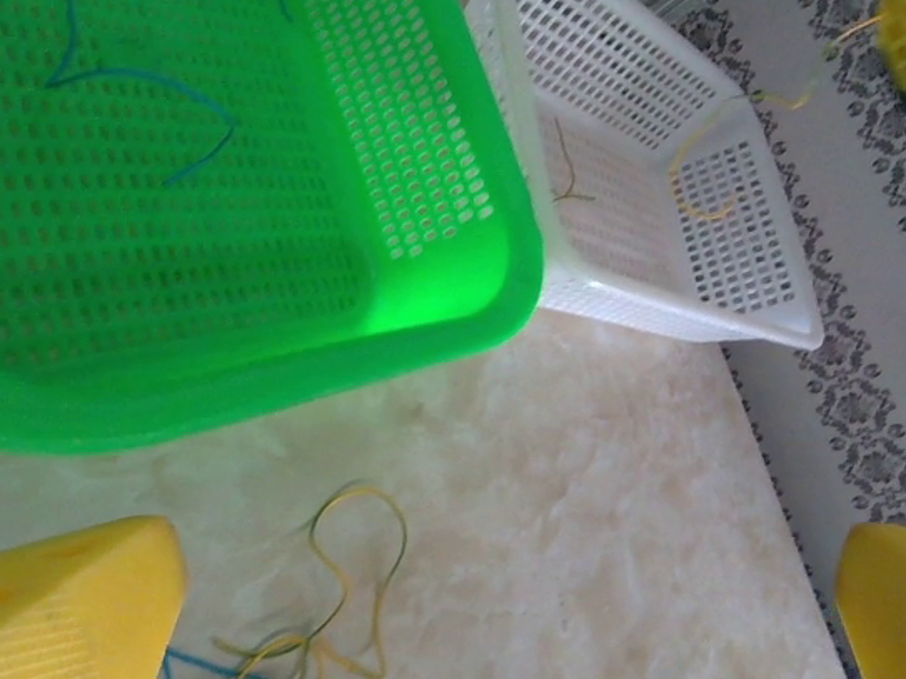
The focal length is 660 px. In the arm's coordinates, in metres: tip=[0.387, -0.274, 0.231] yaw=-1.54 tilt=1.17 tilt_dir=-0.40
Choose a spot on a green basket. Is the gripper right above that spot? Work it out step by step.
Green basket: at (468, 292)
Spot straight below the gripper: (77, 637)
Offset right in the picture: about 0.106 m
Offset up in the picture: about 0.156 m
Picture right, in the arm's axes = (cos(yaw), sin(yaw)) = (cos(-1.54), sin(-1.54)) = (0.031, -1.000)
Picture up, in the arm's axes = (-sin(yaw), cos(yaw)) = (1.000, 0.031)
Move = offset right * picture right + offset up * picture up = 0.106 * (0.031, -1.000) + 0.156 * (1.000, 0.031) = (0.159, -0.101) m
New position = tip + move = (0.387, -0.274) + (0.159, -0.101) = (0.546, -0.375) m
Distance to move = sqrt(0.159^2 + (-0.101)^2) = 0.188 m
Lined up (within 0.02 m)? 0.188 >= 0.02, so no
